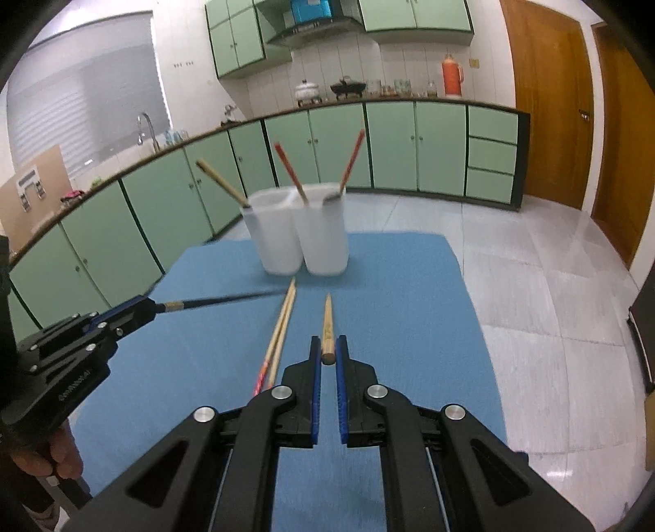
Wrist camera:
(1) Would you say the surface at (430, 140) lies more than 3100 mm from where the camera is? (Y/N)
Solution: N
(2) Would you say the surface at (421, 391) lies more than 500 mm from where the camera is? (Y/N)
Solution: N
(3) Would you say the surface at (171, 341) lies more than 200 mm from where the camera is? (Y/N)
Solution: Y
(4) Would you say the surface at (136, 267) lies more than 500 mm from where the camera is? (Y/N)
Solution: Y
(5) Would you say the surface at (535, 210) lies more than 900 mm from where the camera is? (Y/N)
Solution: Y
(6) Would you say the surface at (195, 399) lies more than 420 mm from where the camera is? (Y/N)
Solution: N
